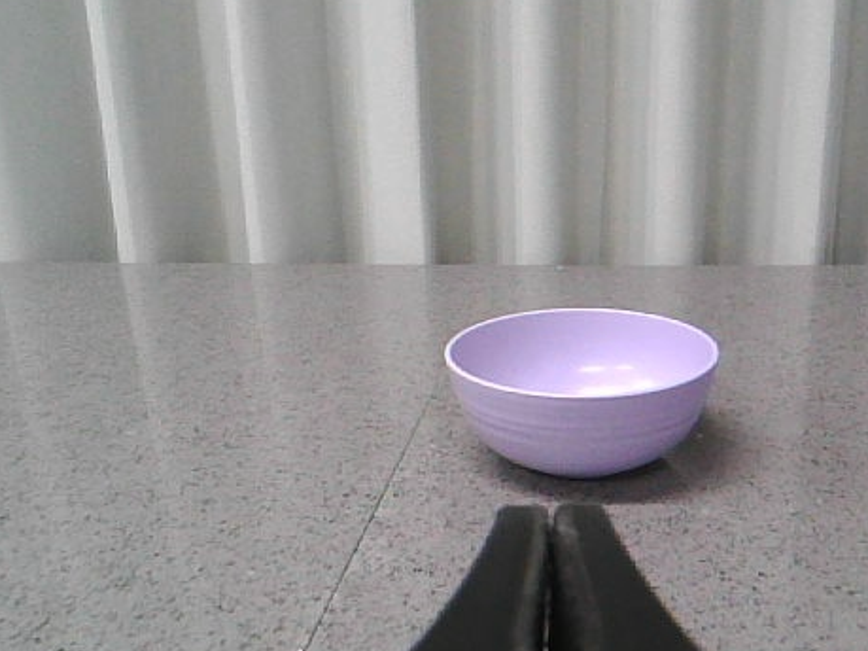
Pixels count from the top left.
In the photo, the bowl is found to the right of the gripper.
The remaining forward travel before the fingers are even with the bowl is 377 mm.
